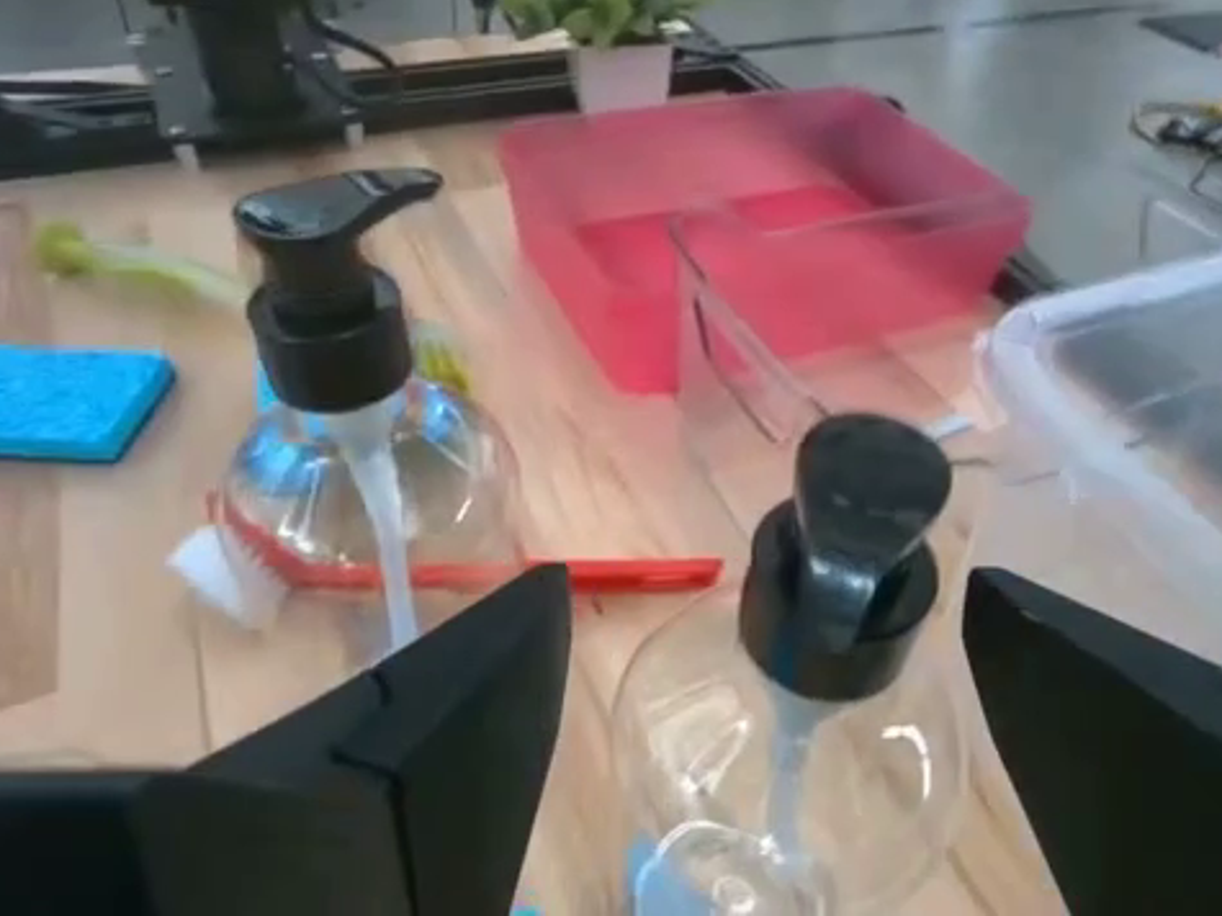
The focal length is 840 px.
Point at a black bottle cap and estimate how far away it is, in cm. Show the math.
Position in the image: (325, 302)
Edge pixels: (338, 176), (338, 410)
Span in pixels = 410 - 176 = 234 px
Physical span ≈ 4.8 cm
Depth = focal length × physical span / span in pixels = 840 × 4.8 / 234 = 17.2 cm
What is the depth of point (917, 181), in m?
0.537
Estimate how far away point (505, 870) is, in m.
0.083
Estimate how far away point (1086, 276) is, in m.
2.321
